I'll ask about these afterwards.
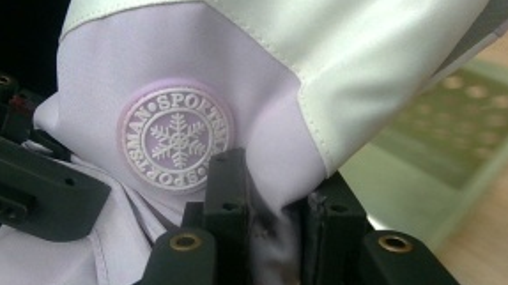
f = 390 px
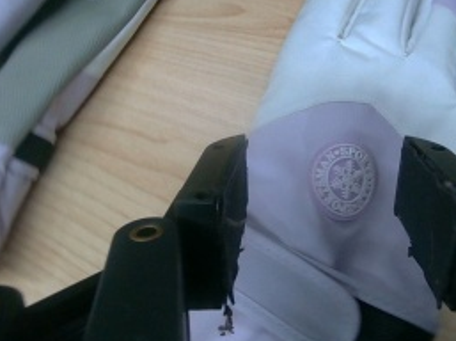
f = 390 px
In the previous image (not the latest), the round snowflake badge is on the left.
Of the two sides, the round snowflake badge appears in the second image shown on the right.
